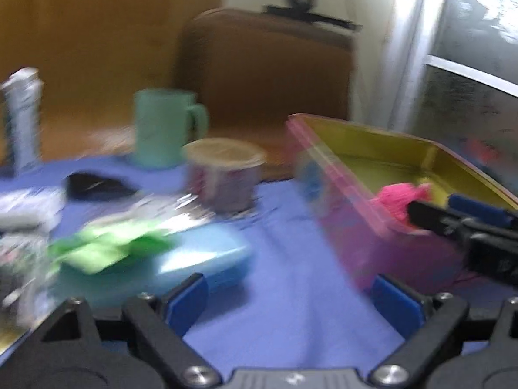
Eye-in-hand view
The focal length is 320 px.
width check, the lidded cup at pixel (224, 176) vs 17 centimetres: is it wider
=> No
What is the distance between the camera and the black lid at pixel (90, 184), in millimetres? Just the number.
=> 308
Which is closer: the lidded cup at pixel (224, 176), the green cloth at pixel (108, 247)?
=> green cloth
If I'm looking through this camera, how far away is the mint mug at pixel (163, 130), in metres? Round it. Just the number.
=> 0.41
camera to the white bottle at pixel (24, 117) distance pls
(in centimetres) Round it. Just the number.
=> 29
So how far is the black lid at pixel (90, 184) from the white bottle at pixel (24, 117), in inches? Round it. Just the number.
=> 6
